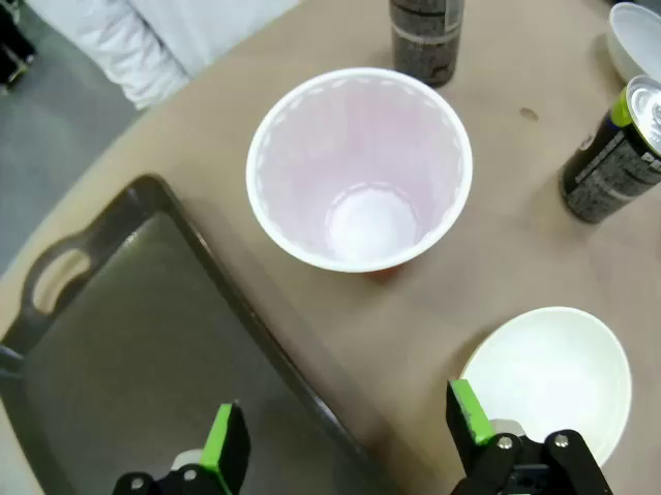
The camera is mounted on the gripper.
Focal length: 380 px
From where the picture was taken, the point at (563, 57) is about 10.3 inches away.
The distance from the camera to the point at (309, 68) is 11.3 inches.
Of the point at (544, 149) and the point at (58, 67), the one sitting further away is the point at (58, 67).
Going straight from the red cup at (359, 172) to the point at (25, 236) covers 63.0 inches.
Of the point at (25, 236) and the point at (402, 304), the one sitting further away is the point at (25, 236).
